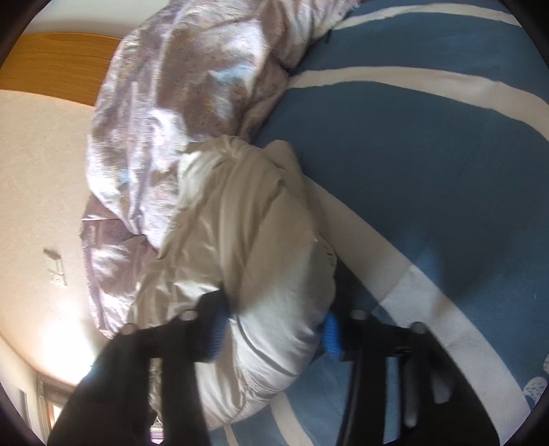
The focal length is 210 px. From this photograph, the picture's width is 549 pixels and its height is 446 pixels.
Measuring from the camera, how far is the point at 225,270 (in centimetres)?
10.7

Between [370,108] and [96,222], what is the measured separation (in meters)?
0.550

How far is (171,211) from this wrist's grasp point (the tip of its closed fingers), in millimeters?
243

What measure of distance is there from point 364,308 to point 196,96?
0.302 m

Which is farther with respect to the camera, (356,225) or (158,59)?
(158,59)

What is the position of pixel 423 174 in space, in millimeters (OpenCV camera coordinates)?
(81, -27, 91)

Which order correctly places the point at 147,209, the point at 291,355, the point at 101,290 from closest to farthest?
1. the point at 291,355
2. the point at 147,209
3. the point at 101,290

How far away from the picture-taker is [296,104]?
0.764 ft

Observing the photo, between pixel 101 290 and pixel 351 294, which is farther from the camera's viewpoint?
pixel 101 290

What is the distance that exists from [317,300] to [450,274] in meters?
0.064

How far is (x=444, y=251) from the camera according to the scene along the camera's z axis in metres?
0.074

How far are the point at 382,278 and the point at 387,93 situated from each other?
0.435ft

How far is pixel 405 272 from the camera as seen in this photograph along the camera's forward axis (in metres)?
0.088

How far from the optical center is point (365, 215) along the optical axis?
0.119m

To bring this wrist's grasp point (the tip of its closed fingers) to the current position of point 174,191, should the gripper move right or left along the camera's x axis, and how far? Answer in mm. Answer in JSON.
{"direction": "left", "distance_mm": 150}

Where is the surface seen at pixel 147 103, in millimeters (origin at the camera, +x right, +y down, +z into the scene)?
(-184, -176, 230)

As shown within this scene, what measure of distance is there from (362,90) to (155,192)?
0.311 meters

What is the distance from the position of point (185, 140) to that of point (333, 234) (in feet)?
0.783

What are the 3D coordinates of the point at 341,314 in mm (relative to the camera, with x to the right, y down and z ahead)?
(29, 39, 82)

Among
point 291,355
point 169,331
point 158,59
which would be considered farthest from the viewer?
point 158,59

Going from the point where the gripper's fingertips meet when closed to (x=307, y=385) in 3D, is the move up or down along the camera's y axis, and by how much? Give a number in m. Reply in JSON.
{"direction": "down", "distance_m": 0.072}

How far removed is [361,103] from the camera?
14.2 centimetres

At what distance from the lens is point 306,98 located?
21.6 cm

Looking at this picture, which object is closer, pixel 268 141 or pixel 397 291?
pixel 397 291

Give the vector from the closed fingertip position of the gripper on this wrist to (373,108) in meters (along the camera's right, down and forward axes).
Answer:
(0.075, -0.124, 0.001)

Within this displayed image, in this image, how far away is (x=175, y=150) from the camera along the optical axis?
0.874ft

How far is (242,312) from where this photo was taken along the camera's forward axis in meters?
0.095
